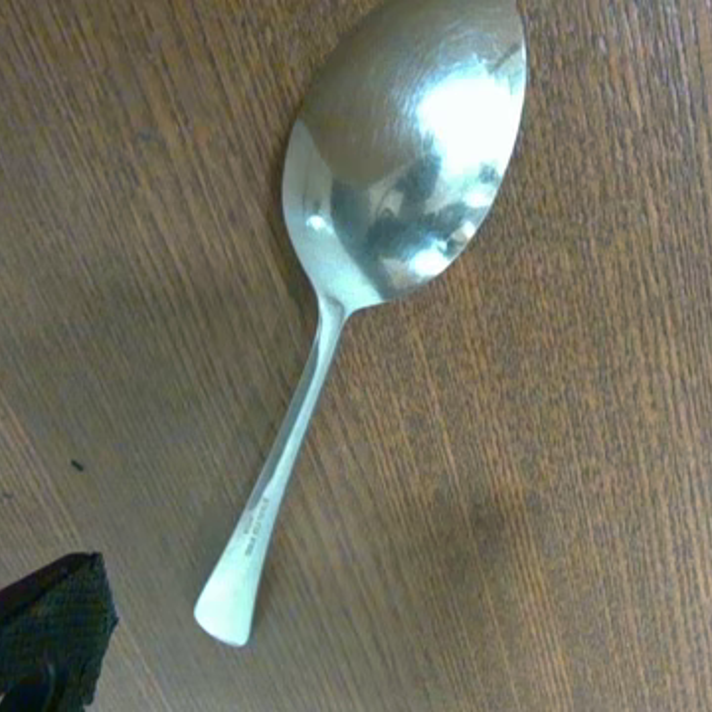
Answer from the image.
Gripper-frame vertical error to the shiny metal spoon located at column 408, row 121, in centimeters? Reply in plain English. The TCP, moving up or down in the gripper frame to center on the shiny metal spoon located at column 408, row 121, needs to go 6 centimeters up.
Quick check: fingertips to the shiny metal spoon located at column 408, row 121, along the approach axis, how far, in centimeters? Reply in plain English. The fingertips would draw even with the shiny metal spoon located at column 408, row 121 after a forward move of 6 centimeters.
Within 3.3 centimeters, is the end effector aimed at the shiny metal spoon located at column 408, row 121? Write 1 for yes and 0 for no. 0
